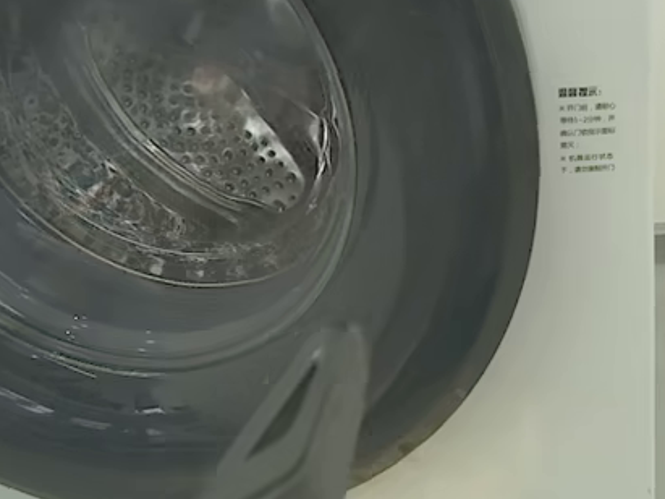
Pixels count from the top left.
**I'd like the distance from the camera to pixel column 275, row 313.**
It's about 51.6 centimeters away.

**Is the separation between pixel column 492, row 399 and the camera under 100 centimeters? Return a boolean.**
true

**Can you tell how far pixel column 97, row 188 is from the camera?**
Roughly 53.7 centimeters from the viewpoint.

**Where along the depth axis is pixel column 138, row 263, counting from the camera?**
Close to 55.4 centimeters.

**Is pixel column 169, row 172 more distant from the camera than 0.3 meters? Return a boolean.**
true

